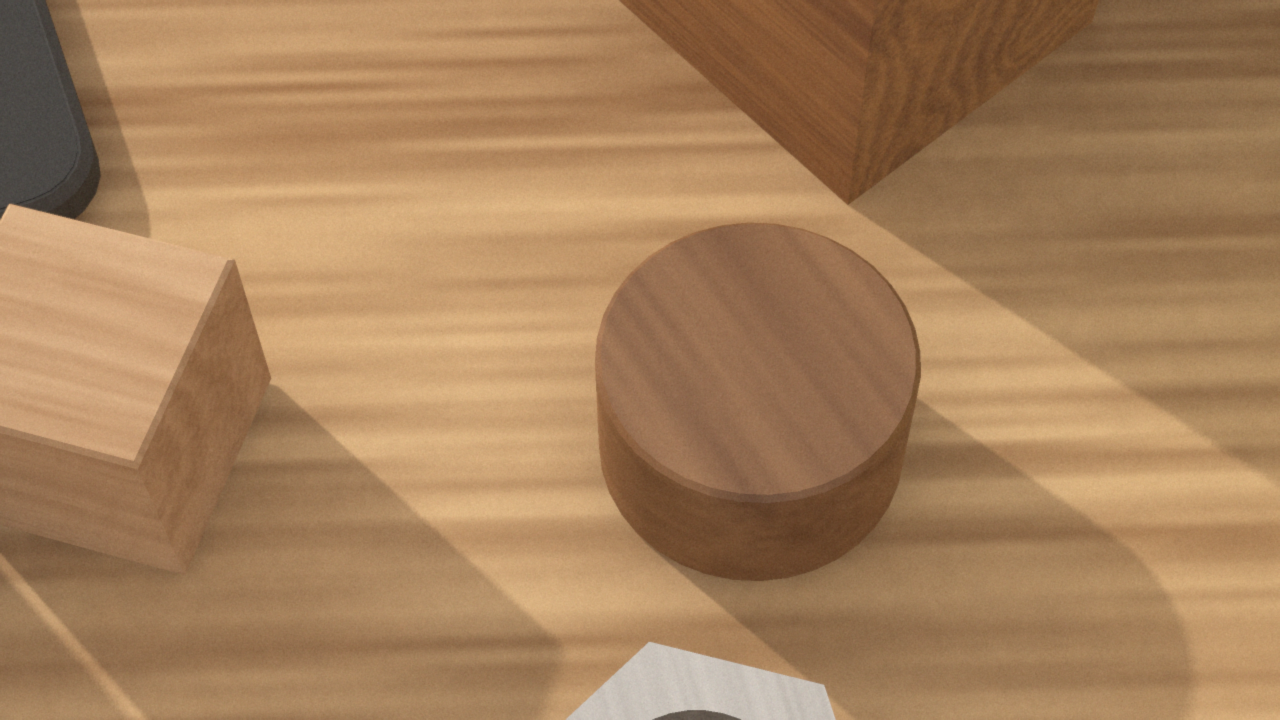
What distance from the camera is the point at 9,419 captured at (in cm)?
26.9

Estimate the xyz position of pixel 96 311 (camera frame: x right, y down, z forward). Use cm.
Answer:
(-7.0, -0.6, 27.7)

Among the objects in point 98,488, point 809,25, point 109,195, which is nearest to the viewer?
point 98,488

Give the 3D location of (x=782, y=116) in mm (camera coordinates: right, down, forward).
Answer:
(22, -37, 323)

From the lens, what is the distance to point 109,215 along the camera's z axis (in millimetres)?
324

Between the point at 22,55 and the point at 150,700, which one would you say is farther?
the point at 22,55

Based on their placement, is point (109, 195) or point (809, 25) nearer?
point (809, 25)

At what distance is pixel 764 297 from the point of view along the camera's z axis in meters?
0.286

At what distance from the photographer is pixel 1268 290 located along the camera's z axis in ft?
1.035

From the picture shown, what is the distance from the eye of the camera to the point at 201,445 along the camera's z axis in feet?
0.939

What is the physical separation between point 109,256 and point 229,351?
20 millimetres

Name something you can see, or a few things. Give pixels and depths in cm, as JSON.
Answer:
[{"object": "cylinder", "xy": [755, 399], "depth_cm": 27.8}]

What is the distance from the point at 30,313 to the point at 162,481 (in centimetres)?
2.8

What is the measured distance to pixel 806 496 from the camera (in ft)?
0.890

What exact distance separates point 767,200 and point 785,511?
0.067 m

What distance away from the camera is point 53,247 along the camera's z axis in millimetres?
282

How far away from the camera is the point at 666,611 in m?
0.290
